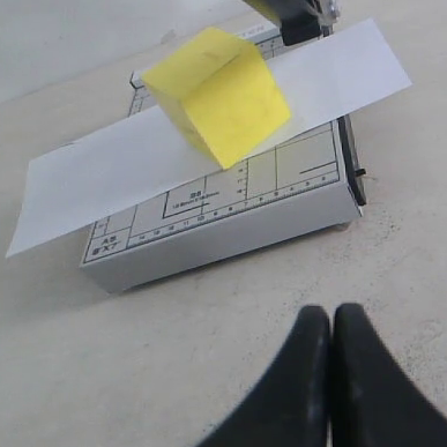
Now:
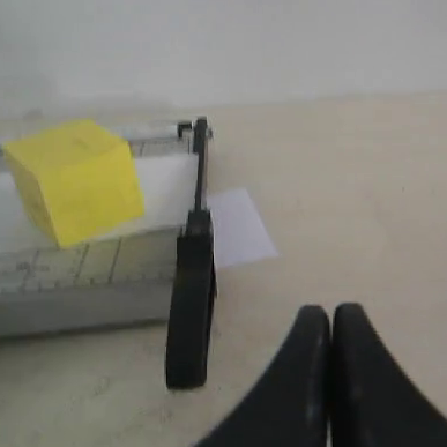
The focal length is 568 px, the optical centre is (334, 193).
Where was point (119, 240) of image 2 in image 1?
[275, 150]
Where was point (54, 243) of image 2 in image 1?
[218, 165]
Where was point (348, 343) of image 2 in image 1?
on the gripper
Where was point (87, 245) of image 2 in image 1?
[247, 161]
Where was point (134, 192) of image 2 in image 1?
[276, 96]
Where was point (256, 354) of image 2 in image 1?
[445, 243]
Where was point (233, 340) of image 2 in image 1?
[416, 231]
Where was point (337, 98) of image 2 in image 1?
out of view
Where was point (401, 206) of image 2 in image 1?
out of view
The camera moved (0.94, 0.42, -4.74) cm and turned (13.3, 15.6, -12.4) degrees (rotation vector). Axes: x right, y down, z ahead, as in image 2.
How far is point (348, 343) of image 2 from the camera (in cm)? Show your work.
Match in image 1: it moves with the camera, so can't triangulate
Depth by eye ≈ 9.7 cm
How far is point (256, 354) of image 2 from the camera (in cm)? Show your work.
Match in image 1: (445, 243)
Lens distortion: small
With the camera's turn undone = (445, 243) rotated by (-13.3, -15.6, 12.4) degrees = (262, 386)
Disparity in y = 386 - 354 = 32 px
Pixels from centre = 386 - 193 = 193 px
Depth = (focal length · move down - pixels from centre · move ahead) / disparity = (568 · 0.42 - 193 · (-4.74)) / 32 = (238.56 - (-914.82)) / 32 = 1153.38 / 32 = 36.0 cm
